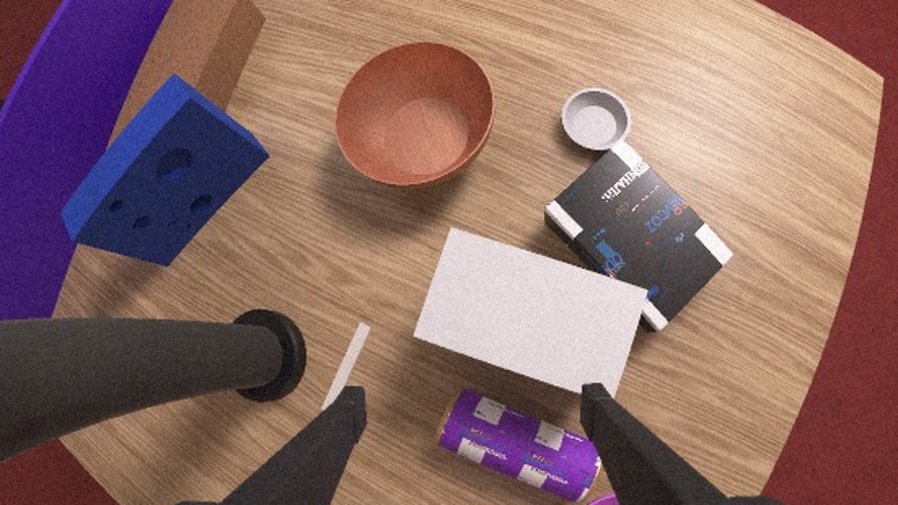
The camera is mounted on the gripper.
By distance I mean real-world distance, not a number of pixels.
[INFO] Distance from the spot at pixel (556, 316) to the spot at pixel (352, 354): 21 centimetres
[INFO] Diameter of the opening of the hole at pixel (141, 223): 2 centimetres
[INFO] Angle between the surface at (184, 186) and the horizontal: 90°
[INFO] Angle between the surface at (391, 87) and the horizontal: 55°
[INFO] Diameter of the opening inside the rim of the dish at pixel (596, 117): 6 centimetres
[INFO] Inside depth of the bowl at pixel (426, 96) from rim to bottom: 6 centimetres
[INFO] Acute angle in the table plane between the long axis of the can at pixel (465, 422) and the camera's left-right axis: 23°
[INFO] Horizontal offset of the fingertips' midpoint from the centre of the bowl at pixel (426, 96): 24 centimetres
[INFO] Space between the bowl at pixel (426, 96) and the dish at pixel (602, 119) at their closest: 7 centimetres
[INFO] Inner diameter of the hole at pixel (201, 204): 3 centimetres
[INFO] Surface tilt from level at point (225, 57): 90°
